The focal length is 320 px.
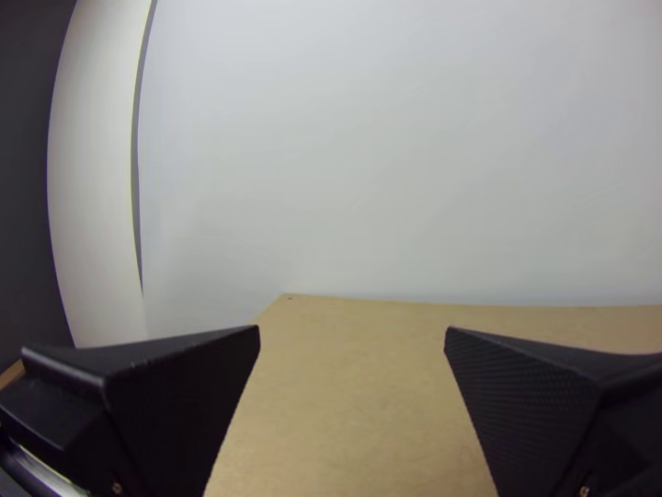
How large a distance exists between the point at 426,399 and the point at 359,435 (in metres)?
0.085

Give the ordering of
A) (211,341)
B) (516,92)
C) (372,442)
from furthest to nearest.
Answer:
(516,92), (372,442), (211,341)

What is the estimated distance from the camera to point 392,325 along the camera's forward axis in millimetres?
474

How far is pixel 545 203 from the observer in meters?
0.483

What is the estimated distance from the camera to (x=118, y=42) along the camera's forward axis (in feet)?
2.081

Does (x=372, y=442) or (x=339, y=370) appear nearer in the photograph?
(x=372, y=442)

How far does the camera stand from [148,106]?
2.069 ft

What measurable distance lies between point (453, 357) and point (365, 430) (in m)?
0.198

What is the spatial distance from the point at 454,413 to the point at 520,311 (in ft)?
1.052

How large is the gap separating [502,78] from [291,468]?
2.124 ft

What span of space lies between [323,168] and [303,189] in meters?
0.051

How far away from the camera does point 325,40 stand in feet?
1.703

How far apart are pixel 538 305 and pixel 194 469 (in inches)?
24.76

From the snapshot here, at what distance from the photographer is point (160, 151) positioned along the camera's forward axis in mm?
637

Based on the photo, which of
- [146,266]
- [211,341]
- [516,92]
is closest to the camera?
[211,341]

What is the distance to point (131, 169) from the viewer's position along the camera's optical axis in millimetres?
669

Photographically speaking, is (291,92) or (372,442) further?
(291,92)

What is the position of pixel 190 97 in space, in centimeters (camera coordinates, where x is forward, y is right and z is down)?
(60.0, -31.5, -33.4)

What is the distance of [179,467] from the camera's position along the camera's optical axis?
5.5cm

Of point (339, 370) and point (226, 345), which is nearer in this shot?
point (226, 345)

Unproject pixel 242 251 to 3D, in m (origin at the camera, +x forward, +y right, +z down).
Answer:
(0.625, -0.179, 0.006)

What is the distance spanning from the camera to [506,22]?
0.431 metres

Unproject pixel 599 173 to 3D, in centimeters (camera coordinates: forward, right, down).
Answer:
(44.2, 51.7, -15.0)
